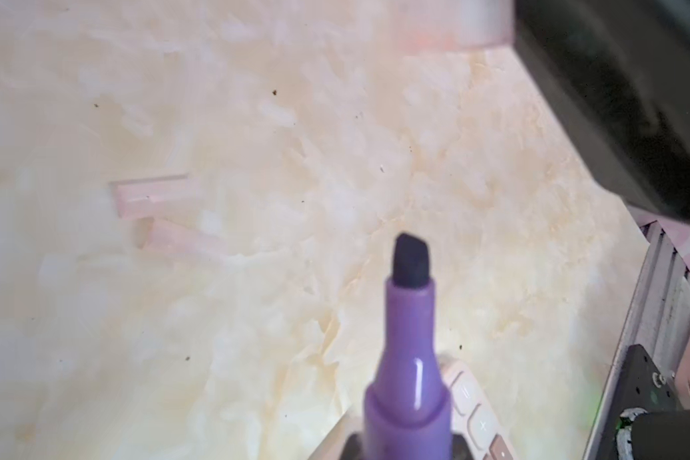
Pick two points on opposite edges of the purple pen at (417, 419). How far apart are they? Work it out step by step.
True size ~ 1.4 cm
Opposite edges: (363, 418), (450, 420)
Size in pixels = sqrt((450 - 363)**2 + (420 - 418)**2) = 87 px
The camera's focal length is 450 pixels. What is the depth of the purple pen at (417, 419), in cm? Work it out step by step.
Distance = focal length * true size / size in pixels = 450 * 1.4 / 87 = 7.2 cm
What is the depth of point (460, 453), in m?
0.077
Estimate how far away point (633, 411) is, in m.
0.377
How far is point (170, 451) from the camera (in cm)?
18.9
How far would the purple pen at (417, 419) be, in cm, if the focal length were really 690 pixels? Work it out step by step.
Distance = focal length * true size / size in pixels = 690 * 1.4 / 87 = 11.1 cm
